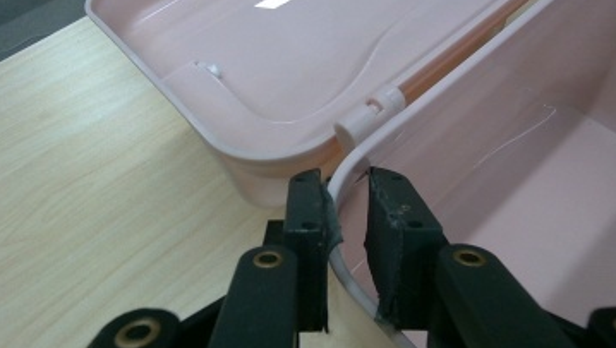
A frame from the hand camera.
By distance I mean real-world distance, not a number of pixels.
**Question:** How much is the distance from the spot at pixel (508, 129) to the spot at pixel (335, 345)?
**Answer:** Around 16.1 centimeters.

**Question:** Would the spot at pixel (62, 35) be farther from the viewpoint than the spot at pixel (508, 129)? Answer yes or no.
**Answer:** Yes.

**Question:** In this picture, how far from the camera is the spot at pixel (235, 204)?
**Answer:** It's about 23.3 centimeters away.

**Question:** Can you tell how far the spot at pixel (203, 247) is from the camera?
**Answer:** 22.3 centimeters or so.

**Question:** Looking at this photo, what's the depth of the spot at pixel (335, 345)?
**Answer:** Approximately 19.1 centimeters.

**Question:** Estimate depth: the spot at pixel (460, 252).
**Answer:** I'd estimate 6.9 centimeters.

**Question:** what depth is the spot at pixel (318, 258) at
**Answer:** About 7.7 centimeters.

